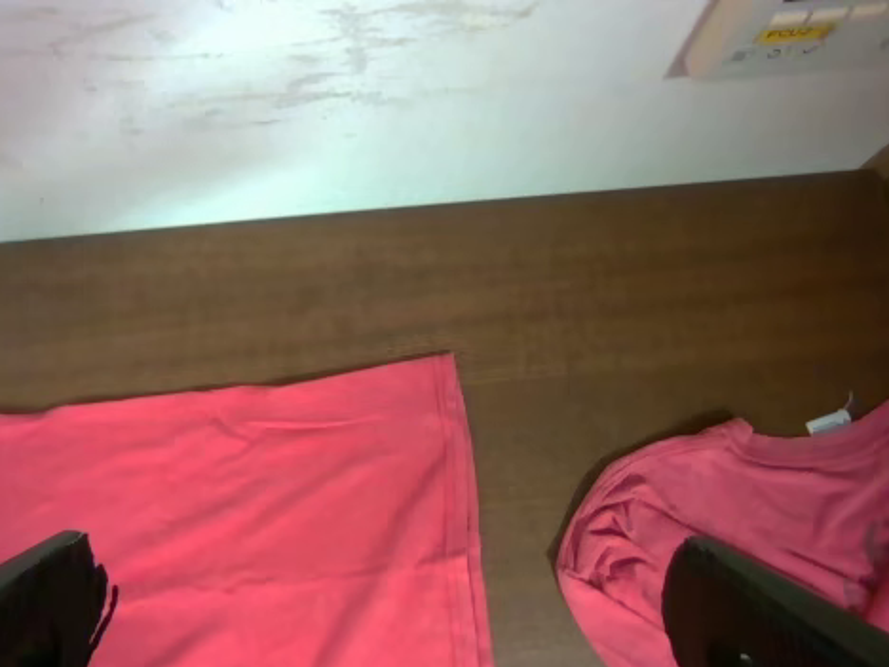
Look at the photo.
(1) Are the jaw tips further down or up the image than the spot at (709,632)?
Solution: up
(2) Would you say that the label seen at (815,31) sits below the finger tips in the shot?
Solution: no
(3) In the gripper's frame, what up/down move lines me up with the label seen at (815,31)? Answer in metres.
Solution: up by 0.086 metres
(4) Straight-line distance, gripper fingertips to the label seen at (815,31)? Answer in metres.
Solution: 0.385 metres
